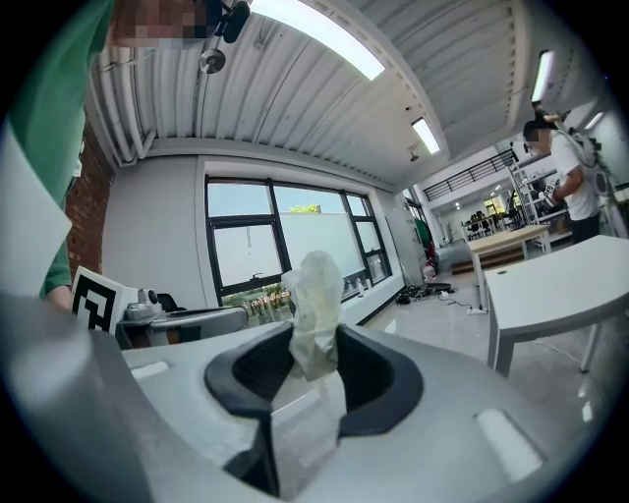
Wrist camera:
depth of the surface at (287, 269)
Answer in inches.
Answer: about 76.3 in
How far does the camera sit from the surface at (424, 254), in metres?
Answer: about 3.198 m
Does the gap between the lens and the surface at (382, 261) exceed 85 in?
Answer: yes
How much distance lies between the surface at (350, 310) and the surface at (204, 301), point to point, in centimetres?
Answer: about 182.1 cm
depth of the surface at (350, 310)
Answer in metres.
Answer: about 2.051 m
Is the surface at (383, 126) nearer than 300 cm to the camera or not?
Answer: yes
